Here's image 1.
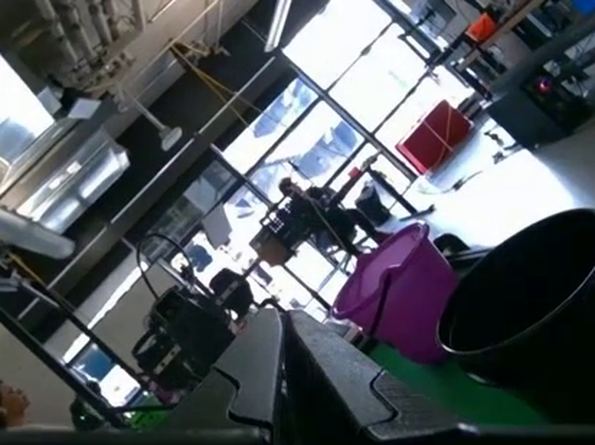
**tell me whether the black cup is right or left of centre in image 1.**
Right.

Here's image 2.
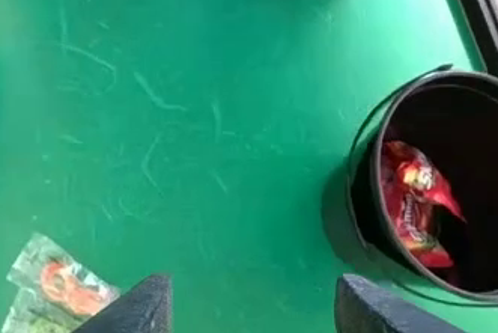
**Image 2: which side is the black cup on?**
Right.

